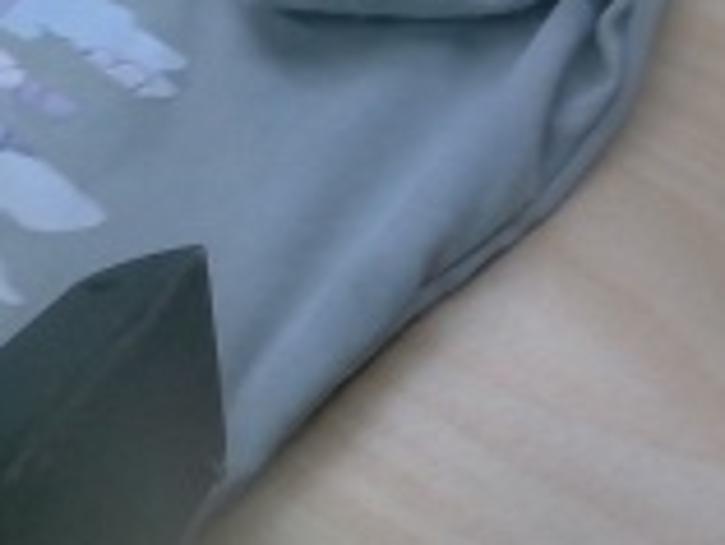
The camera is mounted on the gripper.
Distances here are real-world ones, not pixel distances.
[request] What is the direct line distance between the spot at pixel (x=639, y=505) and the spot at pixel (x=367, y=140)?
[reply] Just about 2.6 inches.
[request] Can you see whether the spot at pixel (x=639, y=505) or the spot at pixel (x=367, y=140) is farther from the camera?
[reply] The spot at pixel (x=367, y=140) is the farther one.
[request] In this picture, how far from the camera is the spot at pixel (x=501, y=431)?
[reply] I'd estimate 5.2 inches.
[request] Camera distance of the spot at pixel (x=584, y=187)?
[reply] It's about 5.8 inches away.
